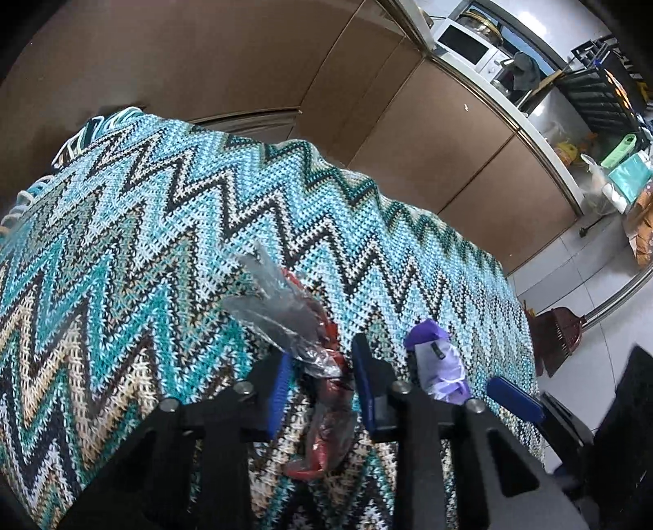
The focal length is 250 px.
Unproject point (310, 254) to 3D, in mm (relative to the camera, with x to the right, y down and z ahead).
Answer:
(-9, -13, 166)

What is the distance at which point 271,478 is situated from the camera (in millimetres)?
85

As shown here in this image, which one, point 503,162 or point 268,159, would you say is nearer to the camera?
point 268,159

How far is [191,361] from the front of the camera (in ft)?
0.325

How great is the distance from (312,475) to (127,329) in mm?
108

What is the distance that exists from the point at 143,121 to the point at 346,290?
240 mm

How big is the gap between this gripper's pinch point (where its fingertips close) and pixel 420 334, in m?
0.072

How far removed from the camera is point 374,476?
0.339 ft

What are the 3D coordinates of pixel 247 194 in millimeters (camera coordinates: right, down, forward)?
(-54, -58, 169)

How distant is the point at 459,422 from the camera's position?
0.064 m

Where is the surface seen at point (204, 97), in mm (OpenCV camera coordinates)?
(-155, -231, 239)

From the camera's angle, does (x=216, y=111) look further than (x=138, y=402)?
Yes

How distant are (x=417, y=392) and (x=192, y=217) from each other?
0.150m

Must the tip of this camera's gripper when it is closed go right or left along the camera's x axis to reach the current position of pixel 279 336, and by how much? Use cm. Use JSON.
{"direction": "left", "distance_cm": 1.9}

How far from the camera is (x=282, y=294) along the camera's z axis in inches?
4.51

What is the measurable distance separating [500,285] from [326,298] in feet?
0.996

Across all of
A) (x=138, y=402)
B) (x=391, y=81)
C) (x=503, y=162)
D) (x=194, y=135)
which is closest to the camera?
(x=138, y=402)

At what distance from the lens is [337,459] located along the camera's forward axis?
94 mm

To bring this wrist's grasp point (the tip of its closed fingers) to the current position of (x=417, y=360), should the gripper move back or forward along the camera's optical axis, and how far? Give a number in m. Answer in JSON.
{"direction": "forward", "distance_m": 0.019}

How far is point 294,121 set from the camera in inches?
18.05

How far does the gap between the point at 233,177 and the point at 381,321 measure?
15.1 cm

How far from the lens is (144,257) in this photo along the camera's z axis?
0.111 meters

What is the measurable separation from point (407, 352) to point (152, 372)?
155 millimetres

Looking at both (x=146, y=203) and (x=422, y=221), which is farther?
(x=422, y=221)

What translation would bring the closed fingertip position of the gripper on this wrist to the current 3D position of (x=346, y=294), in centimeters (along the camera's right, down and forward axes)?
(1.5, -2.2, 3.3)

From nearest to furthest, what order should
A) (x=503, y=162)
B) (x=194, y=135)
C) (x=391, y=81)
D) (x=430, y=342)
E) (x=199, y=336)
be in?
(x=199, y=336) < (x=430, y=342) < (x=194, y=135) < (x=391, y=81) < (x=503, y=162)

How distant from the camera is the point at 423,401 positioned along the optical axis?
2.68 inches
